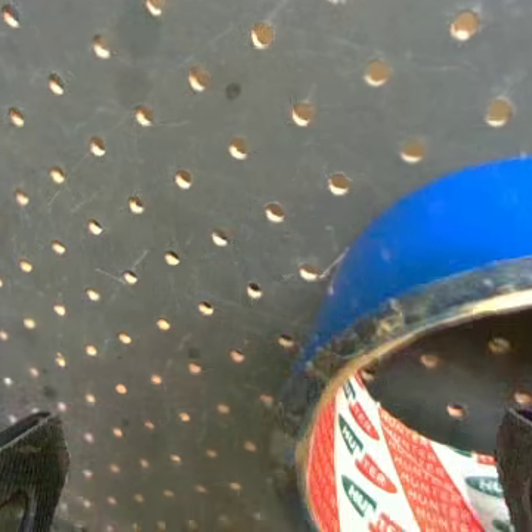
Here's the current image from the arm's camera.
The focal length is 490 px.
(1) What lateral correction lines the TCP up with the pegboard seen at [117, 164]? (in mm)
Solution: left by 46 millimetres
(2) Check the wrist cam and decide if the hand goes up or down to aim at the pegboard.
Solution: up
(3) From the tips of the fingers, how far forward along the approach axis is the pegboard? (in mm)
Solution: 56 millimetres
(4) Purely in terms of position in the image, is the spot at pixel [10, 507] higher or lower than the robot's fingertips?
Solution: lower
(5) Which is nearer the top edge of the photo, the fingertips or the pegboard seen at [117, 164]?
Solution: the pegboard seen at [117, 164]
